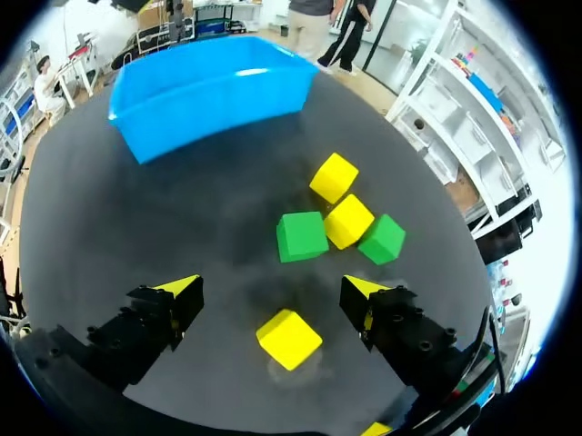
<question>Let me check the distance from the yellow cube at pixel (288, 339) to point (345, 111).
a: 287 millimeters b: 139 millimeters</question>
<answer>a</answer>
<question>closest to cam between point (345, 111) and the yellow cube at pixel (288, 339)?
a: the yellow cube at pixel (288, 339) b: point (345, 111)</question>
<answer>a</answer>
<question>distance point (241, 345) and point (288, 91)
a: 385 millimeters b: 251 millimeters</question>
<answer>b</answer>
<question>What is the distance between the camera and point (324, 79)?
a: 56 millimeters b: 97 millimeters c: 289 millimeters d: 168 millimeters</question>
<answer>c</answer>
